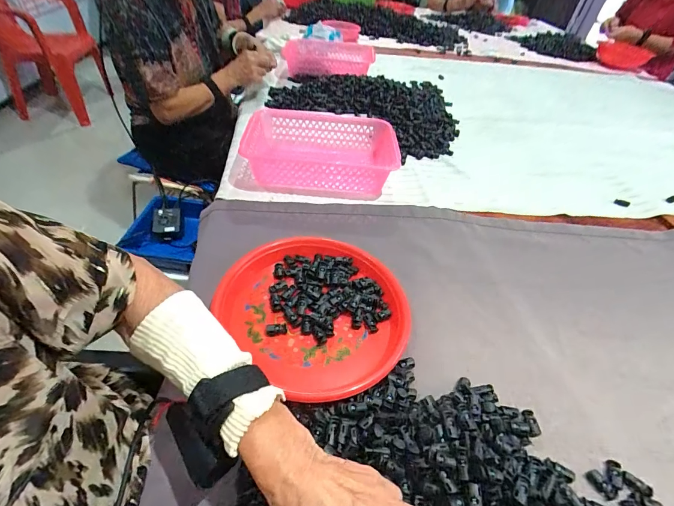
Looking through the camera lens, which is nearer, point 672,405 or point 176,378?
point 176,378

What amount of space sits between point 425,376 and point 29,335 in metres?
0.39

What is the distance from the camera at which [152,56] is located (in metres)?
0.79

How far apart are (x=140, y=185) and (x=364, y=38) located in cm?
122.9

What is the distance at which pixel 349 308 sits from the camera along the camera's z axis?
0.48 metres

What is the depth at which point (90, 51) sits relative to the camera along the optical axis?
72.69 inches

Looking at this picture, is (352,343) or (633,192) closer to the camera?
(352,343)

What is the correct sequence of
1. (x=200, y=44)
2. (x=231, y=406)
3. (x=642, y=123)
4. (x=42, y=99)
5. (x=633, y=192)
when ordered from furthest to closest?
(x=42, y=99), (x=642, y=123), (x=200, y=44), (x=633, y=192), (x=231, y=406)

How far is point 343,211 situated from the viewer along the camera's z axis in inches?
25.89

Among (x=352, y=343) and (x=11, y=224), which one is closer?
(x=11, y=224)

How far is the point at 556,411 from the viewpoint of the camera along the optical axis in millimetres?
421

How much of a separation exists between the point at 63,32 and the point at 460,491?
8.006 ft

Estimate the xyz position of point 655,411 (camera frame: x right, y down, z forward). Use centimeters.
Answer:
(38.6, 19.3, 43.2)

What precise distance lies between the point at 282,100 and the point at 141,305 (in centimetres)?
88.8

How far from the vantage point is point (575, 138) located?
0.96 metres

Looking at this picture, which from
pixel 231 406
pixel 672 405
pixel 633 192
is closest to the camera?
pixel 231 406

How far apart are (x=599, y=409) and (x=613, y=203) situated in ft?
1.79

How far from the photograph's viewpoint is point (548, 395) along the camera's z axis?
0.43 m

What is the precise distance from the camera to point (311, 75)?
3.631 ft

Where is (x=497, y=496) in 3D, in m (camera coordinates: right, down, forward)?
(0.146, 0.222, 0.320)

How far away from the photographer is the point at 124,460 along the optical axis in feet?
1.08

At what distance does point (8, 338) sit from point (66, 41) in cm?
218.9

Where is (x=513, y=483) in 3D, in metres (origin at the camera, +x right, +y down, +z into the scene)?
(0.165, 0.217, 0.330)
